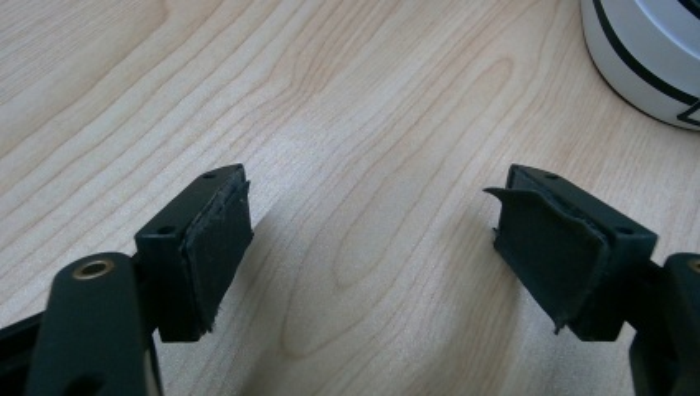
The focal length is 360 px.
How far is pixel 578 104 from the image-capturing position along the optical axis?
0.411 feet

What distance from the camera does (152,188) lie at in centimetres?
11.1

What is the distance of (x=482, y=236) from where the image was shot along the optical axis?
0.106 meters

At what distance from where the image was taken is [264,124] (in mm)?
121

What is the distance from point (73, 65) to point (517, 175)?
6.17 inches

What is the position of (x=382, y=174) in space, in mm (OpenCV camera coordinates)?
(10, -8, 114)

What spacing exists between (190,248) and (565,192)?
0.077 m

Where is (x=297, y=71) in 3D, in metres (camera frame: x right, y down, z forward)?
(-0.019, -0.046, 0.130)

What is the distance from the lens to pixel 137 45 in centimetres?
13.5

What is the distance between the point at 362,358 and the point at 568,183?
0.066 meters

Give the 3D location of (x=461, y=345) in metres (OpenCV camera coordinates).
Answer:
(0.029, 0.039, 0.094)

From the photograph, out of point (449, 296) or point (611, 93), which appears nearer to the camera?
point (449, 296)

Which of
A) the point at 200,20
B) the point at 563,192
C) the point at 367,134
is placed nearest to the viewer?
the point at 563,192

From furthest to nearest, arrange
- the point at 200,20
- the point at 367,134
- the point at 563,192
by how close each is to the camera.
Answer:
1. the point at 200,20
2. the point at 367,134
3. the point at 563,192

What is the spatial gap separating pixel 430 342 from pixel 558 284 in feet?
0.118

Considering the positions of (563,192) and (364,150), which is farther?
(364,150)

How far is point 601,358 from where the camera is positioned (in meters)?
0.093

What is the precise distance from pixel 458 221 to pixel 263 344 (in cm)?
6.5

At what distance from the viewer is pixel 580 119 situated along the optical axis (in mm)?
123

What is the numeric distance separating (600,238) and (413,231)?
1.98 inches

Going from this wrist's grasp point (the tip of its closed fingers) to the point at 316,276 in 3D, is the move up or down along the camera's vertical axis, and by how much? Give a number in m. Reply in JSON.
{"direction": "down", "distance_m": 0.020}

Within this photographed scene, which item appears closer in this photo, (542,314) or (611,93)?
(542,314)

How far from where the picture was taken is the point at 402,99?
4.94 inches

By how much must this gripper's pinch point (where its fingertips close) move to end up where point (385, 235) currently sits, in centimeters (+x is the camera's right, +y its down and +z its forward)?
(0.1, 0.9, -0.6)

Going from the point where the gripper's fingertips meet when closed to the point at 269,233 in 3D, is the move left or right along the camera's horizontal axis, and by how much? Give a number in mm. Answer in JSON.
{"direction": "left", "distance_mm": 34}

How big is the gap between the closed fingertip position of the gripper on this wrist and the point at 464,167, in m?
0.030

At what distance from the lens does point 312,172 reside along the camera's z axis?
11.4cm
